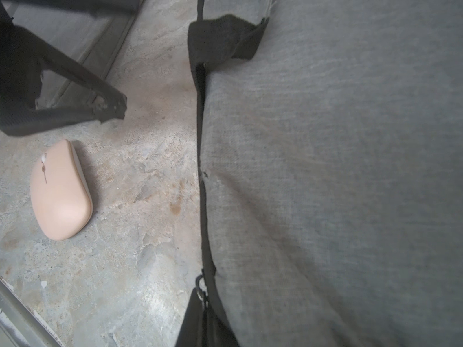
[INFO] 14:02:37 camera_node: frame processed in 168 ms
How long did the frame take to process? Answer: 168 ms
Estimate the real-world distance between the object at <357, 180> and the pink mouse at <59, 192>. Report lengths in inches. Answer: They're about 9.5 inches apart.
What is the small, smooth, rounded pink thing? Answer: A computer mouse
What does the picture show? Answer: A large piece of grey fabric with dark edging lies on a mottled stone-like surface, near a small pale object and dark gripper parts.
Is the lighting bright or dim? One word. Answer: Dim
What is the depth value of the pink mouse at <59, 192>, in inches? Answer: 7.4 inches, roughly.
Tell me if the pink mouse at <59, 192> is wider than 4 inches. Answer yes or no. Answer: No.
